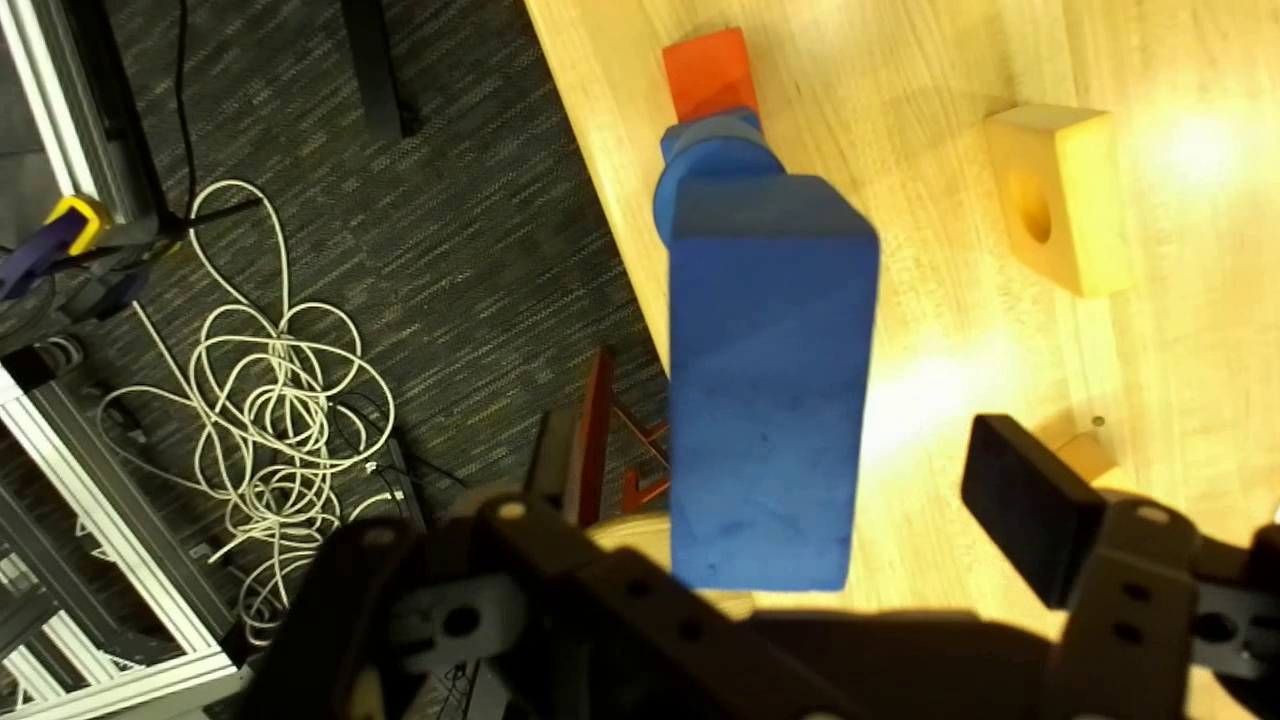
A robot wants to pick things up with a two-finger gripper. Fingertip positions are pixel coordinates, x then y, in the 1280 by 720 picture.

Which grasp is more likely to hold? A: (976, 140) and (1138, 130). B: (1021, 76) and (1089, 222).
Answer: A

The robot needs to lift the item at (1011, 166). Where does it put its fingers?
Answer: [[977, 210], [1146, 161]]

